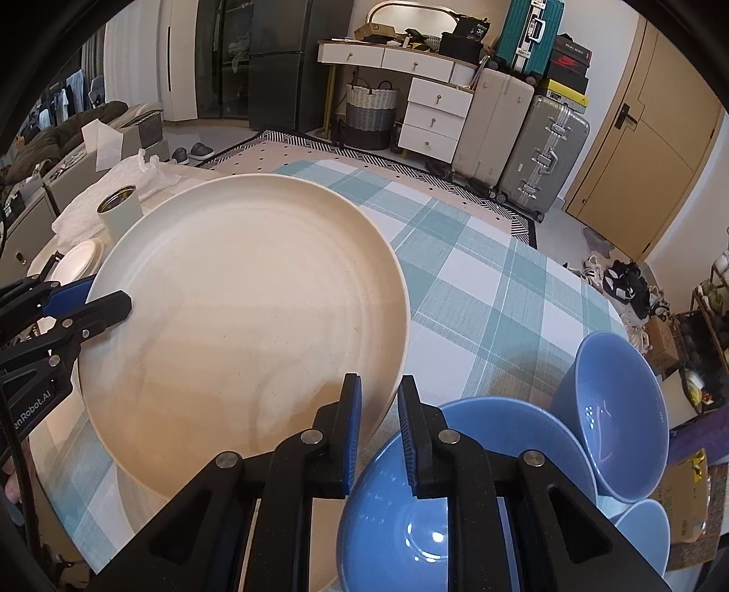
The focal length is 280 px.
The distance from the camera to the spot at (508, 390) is 245 mm.
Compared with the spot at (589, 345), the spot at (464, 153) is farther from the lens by 1139 mm.
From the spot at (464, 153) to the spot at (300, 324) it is 1590 mm.
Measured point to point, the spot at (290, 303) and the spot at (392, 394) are 76 mm apart.
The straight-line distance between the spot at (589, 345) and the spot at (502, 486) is 204 mm.
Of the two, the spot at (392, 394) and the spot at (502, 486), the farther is the spot at (392, 394).
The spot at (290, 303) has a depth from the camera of 148 mm.
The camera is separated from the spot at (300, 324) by 143 mm.
